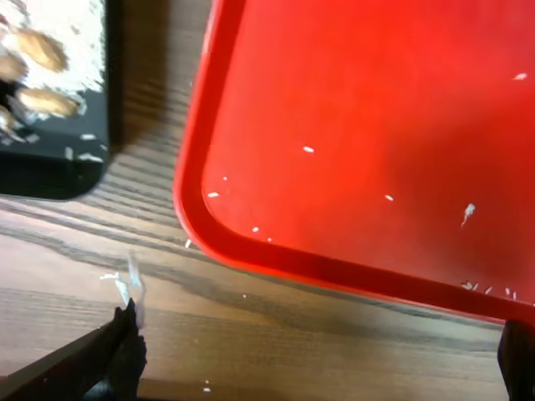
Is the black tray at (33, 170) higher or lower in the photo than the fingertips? higher
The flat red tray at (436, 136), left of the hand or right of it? right
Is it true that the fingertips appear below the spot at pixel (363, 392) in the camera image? no
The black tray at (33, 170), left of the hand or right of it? left
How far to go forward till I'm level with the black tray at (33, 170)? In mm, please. 119 mm
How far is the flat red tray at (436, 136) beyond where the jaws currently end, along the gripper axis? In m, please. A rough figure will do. 0.16 m
